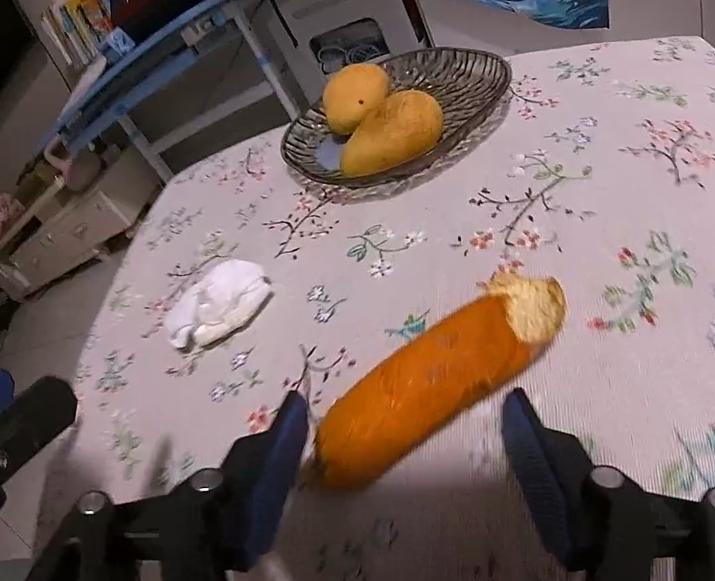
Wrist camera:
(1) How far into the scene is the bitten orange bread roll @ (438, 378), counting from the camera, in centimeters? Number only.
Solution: 10.9
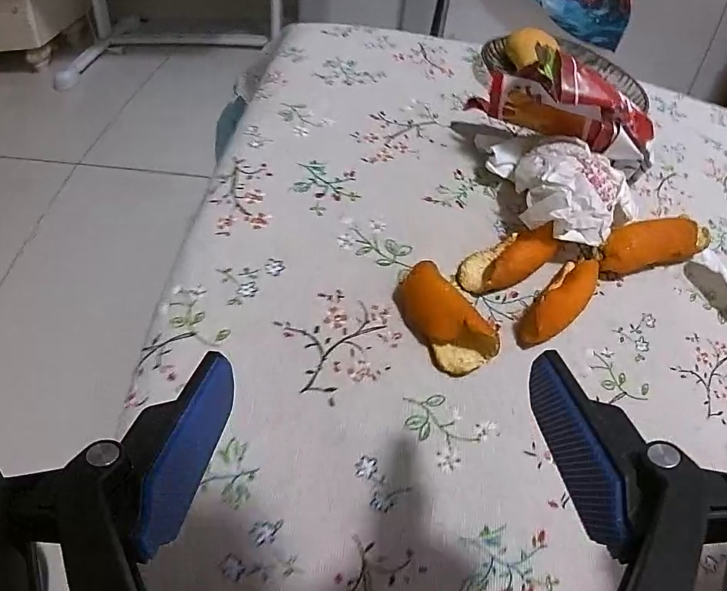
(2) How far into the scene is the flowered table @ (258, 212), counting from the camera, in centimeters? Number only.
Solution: 23.9
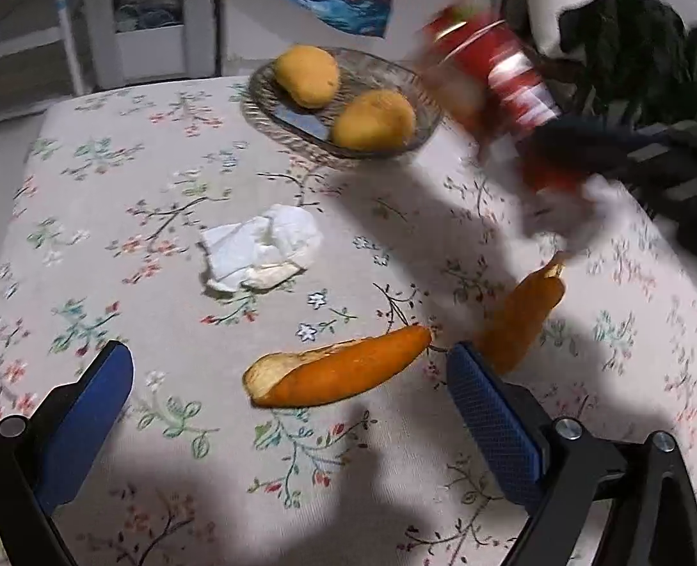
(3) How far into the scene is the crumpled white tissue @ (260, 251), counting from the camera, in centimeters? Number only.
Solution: 18.2
